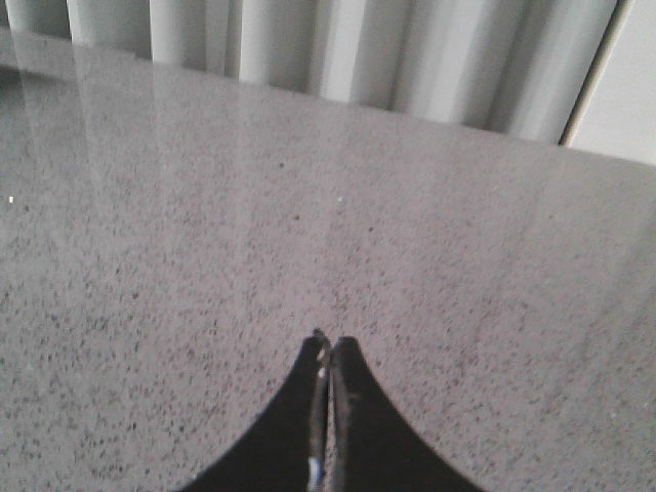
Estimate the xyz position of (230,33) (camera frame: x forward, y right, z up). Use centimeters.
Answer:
(65.4, -13.2, 26.1)

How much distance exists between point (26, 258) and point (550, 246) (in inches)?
15.06

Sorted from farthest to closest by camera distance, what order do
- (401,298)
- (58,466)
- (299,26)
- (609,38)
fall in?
(299,26)
(609,38)
(401,298)
(58,466)

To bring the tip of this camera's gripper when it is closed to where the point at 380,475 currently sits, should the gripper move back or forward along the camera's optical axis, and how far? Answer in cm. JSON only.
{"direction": "back", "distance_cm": 5.2}

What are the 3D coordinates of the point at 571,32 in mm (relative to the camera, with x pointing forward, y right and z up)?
(557, 263, 223)

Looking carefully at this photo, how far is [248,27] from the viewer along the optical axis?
0.63 m

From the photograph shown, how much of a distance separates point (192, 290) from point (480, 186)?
30.3 centimetres

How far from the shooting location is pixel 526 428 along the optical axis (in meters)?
0.26

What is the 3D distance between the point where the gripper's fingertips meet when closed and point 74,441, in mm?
165

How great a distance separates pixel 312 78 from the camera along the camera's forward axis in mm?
667

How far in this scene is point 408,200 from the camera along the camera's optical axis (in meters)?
0.45

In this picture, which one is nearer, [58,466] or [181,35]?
[58,466]

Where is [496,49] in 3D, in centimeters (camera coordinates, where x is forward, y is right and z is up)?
(59.5, 19.4, 21.8)

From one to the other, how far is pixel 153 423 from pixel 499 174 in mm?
411

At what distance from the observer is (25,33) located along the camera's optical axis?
679 mm

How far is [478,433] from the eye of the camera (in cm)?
25.6

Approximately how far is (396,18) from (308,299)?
425 millimetres

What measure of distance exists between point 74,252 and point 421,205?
274 mm

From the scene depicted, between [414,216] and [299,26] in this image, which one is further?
[299,26]

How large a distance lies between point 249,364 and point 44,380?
9.8 centimetres

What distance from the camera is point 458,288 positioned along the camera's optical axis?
0.35 m

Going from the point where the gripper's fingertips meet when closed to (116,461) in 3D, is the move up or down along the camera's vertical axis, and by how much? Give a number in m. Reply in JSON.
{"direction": "down", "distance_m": 0.065}

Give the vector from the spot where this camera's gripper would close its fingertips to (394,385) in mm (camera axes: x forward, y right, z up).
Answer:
(155, 33, -50)

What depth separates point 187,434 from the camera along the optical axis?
0.761ft

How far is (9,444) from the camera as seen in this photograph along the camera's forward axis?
0.22m

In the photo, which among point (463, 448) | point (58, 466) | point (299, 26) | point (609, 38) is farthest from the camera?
point (299, 26)
